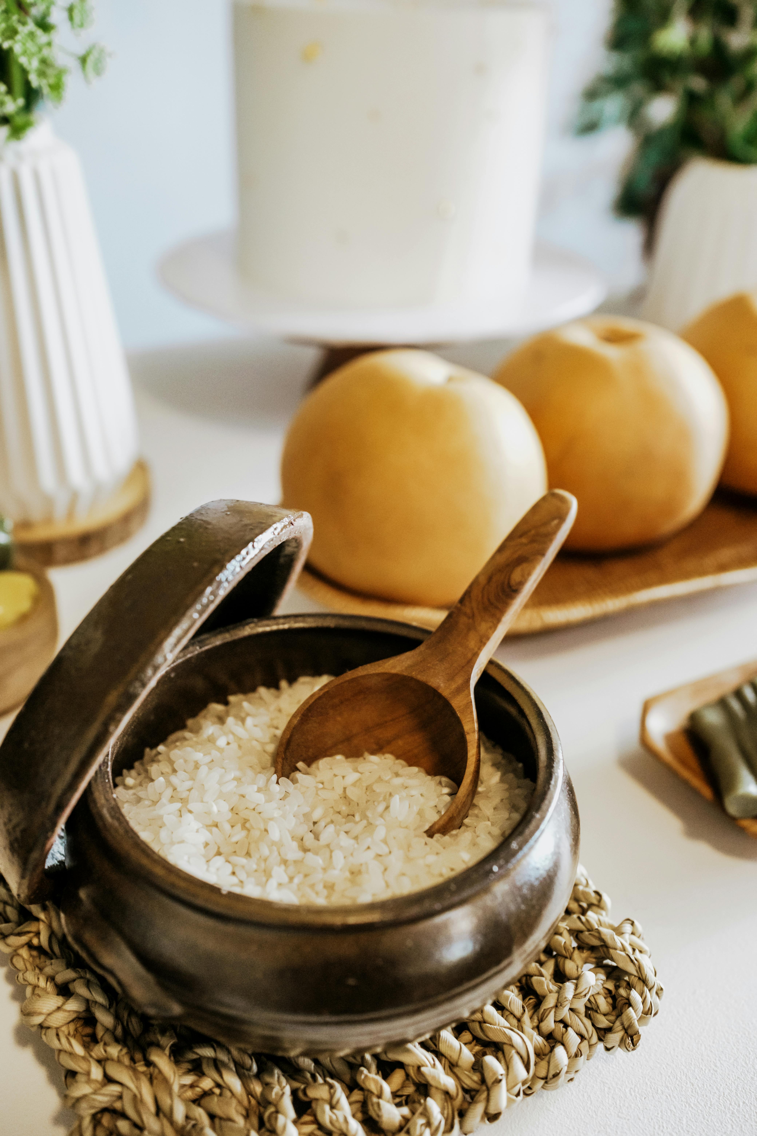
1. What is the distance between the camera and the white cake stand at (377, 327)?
Around 70.0 centimetres.
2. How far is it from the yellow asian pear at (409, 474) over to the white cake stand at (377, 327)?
Around 17.2 centimetres.
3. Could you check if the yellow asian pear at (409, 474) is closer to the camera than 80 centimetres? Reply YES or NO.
YES.
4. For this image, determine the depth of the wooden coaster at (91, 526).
Around 64.5 centimetres.
